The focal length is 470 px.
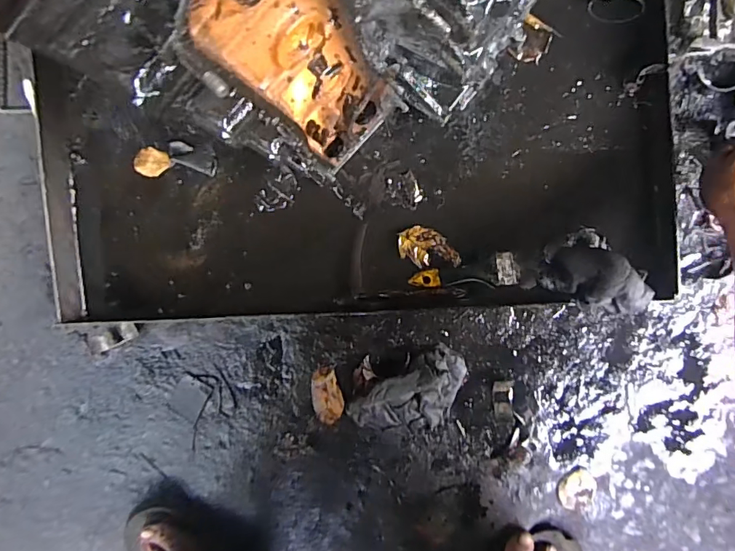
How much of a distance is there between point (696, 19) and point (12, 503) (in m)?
1.203

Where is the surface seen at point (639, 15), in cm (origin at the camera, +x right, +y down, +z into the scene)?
(35.2, -33.7, 58.0)

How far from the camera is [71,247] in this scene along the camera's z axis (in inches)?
28.05

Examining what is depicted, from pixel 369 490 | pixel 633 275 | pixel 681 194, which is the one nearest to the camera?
pixel 633 275

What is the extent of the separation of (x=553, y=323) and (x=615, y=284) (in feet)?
0.371

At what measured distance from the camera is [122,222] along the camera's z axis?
0.718 meters

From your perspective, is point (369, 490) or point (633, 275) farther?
point (369, 490)

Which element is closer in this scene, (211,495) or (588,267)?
(588,267)

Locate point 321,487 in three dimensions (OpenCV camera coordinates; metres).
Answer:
(-0.064, 0.313, 0.704)

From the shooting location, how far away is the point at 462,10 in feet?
1.180

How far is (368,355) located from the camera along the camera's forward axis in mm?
672

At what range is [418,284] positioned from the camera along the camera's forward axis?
63.8 centimetres

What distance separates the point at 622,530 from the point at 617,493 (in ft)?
0.173

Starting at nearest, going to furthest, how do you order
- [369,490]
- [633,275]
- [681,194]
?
[633,275], [681,194], [369,490]

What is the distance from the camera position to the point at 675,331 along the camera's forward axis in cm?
60.8

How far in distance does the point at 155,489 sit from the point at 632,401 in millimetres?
708

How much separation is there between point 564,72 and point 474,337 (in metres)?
0.376

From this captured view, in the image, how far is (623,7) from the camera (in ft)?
1.918

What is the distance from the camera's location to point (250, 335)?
700mm

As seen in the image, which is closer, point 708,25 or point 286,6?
point 286,6

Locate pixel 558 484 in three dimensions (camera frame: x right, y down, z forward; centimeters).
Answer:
(27.1, 29.5, 64.2)

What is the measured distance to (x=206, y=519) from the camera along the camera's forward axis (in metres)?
0.713

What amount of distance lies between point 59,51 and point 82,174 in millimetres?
569
